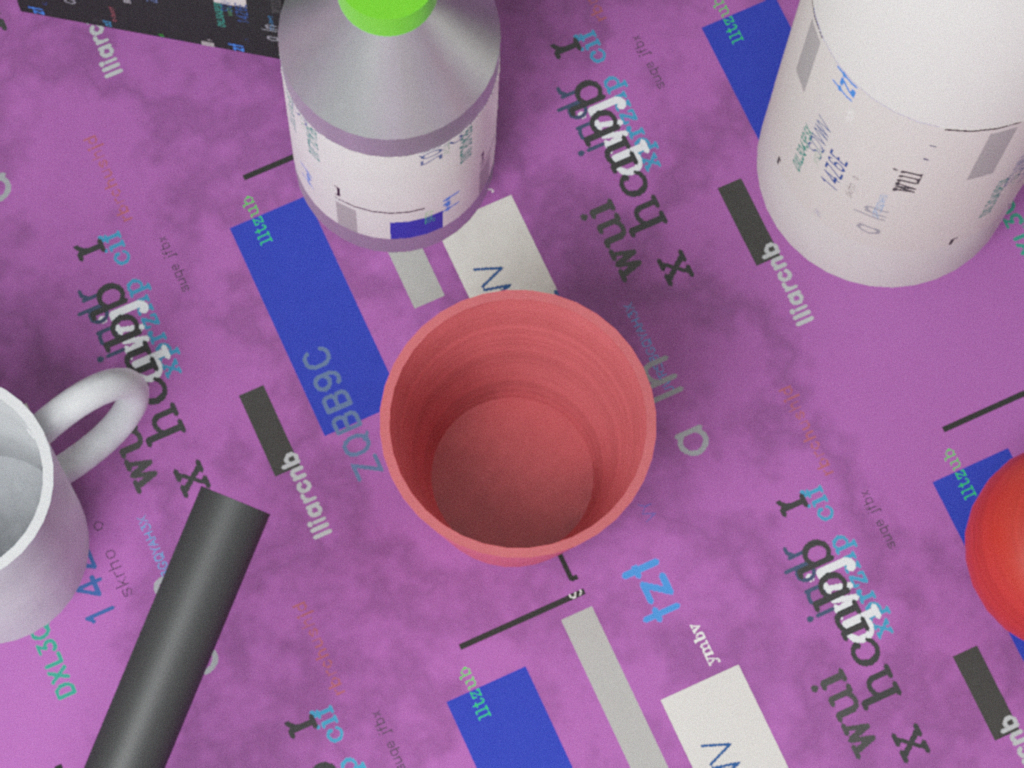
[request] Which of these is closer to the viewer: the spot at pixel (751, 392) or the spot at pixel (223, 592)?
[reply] the spot at pixel (223, 592)
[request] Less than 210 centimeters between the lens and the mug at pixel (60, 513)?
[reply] yes
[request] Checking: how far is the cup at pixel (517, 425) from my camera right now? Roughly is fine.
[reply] 99 centimeters
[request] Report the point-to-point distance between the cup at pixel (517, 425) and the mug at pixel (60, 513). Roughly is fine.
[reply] 16 centimeters
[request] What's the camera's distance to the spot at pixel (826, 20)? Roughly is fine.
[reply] 86 centimeters
